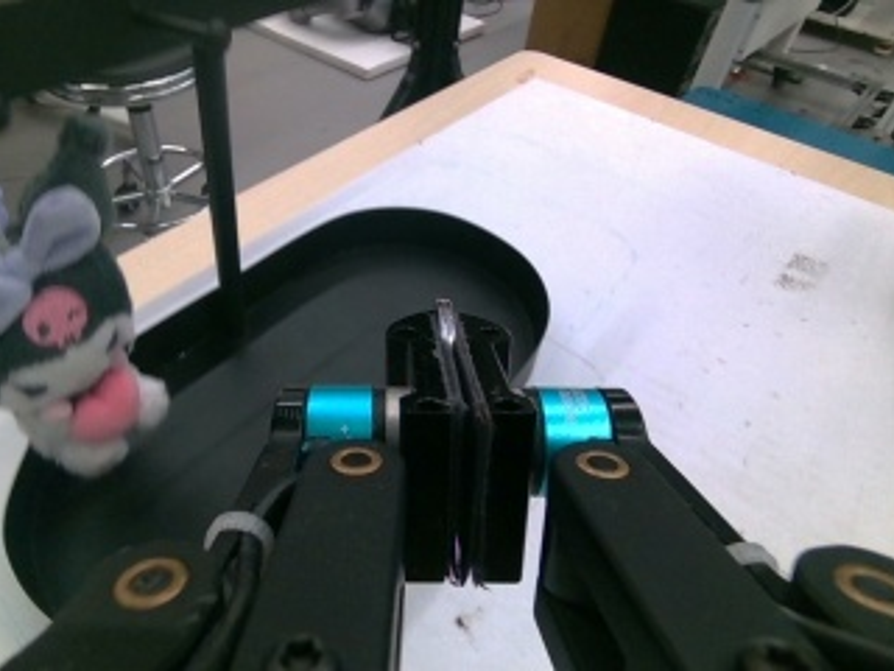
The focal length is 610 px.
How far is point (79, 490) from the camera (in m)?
0.271
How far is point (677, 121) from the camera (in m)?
0.609
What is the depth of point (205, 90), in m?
0.232
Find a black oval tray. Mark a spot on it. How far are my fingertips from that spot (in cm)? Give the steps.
Where the fingertips would meet: at (434, 375), depth ≈ 11.4 cm
Black oval tray: at (364, 272), depth ≈ 38.8 cm
Ahead = object depth − fingertip depth = 38.8 − 11.4 = 27.4 cm
Right of the fingertips ≈ -2.1 cm
Down from the fingertips ≈ -4.8 cm
Straight-line distance = √(ahead² + right² + down²) = √(27.4² + (-2.1)² + (-4.8)²) = 27.9 cm
